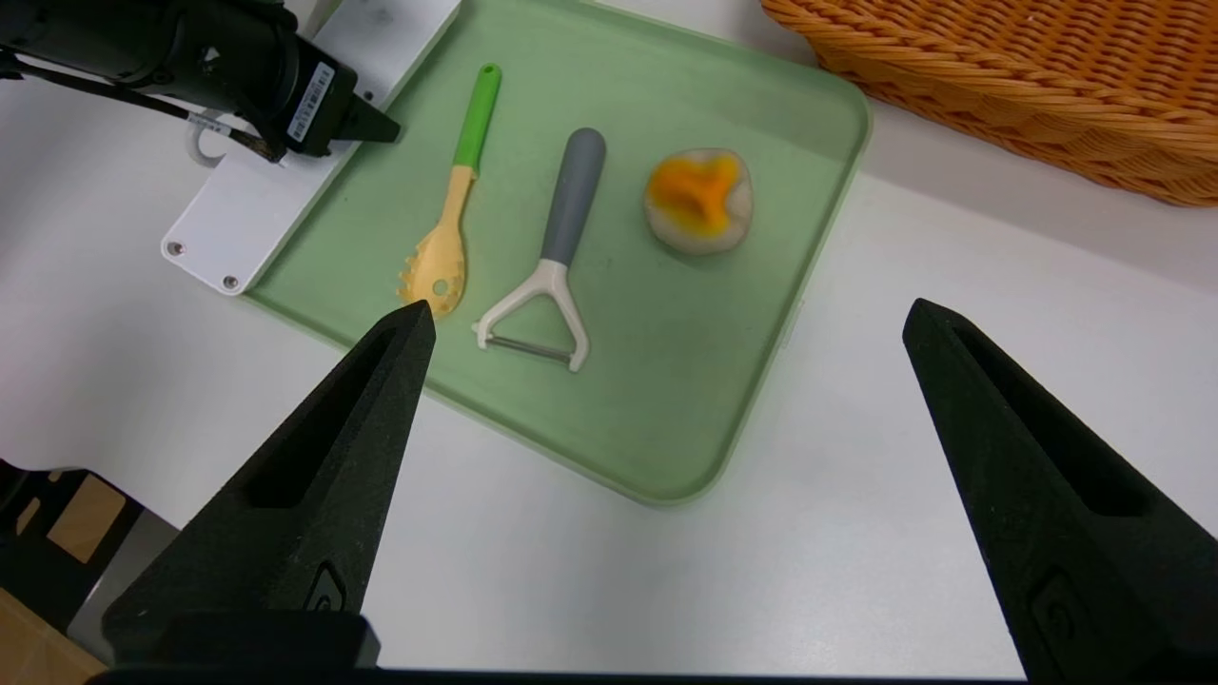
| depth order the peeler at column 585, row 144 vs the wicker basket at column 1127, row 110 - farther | The peeler |
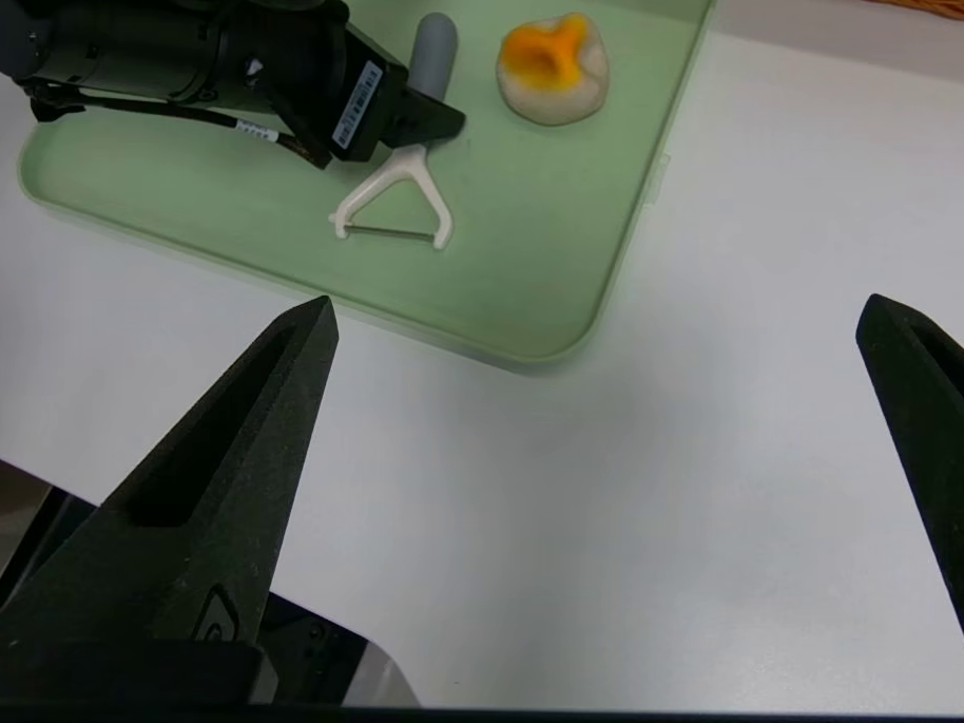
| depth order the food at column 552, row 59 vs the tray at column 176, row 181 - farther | The tray |
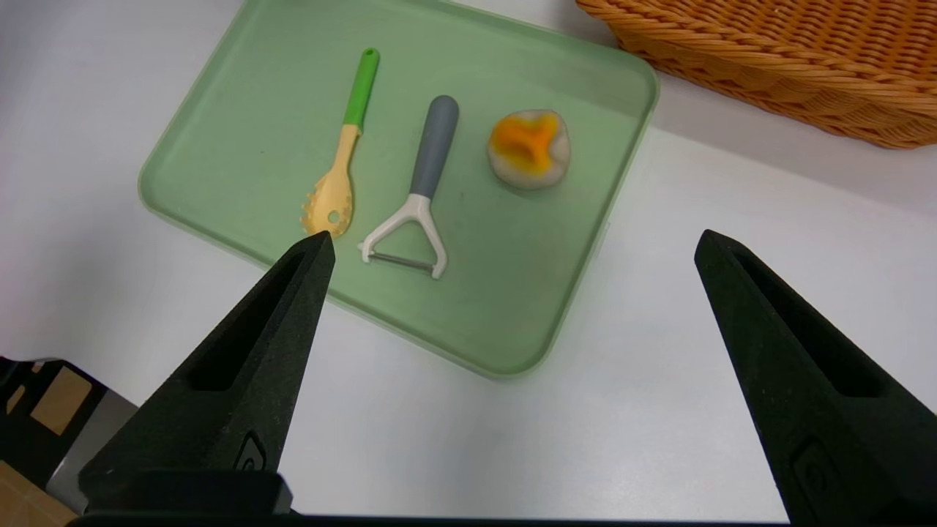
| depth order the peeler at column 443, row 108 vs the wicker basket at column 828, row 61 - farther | The peeler |
